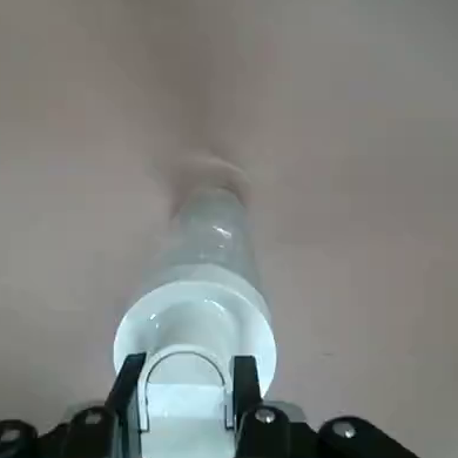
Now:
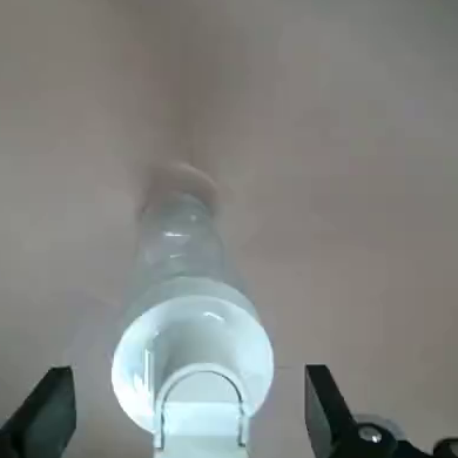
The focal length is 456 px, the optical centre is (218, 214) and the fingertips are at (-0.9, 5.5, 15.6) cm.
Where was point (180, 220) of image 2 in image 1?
[203, 213]
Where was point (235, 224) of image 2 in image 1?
[267, 216]
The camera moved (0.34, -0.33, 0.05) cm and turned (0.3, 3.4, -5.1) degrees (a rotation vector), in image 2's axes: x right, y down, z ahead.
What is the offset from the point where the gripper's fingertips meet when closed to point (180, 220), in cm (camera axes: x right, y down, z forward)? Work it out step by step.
In image 1: (203, 213)
Lens distortion: small
Without the rotation = (203, 213) rotated by (-0.3, -3.4, 5.1) degrees = (176, 213)
Disparity in y = 213 - 220 = -7 px, too small to triangulate
Estimated depth ≈ 31.2 cm
Right of the camera = (x - centre x) * depth / focal length = (180 - 218) * 31.2 / 456 = -2.6 cm
Down from the camera = (y - centre y) * depth / focal length = (220 - 214) * 31.2 / 456 = 0.4 cm
Offset = (right, down, depth) - fingertips = (-2.6, 0.4, 31.2) - (-0.9, 5.5, 15.6) = (-1.7, -5.1, 15.6) cm
Between the fingers? no
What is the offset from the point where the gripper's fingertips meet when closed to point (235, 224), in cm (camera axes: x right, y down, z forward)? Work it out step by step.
In image 1: (267, 216)
Lens distortion: small
Without the rotation = (267, 216) rotated by (-0.3, -3.4, 5.1) degrees = (239, 221)
Disparity in x = 239 - 235 = 4 px, too small to triangulate
Estimated depth ≈ 38.9 cm
Right of the camera = (x - centre x) * depth / focal length = (235 - 218) * 38.9 / 456 = 1.5 cm
Down from the camera = (y - centre y) * depth / focal length = (224 - 214) * 38.9 / 456 = 0.9 cm
Offset = (right, down, depth) - fingertips = (1.5, 0.9, 38.9) - (-0.9, 5.5, 15.6) = (2.4, -4.6, 23.3) cm
Between the fingers? no
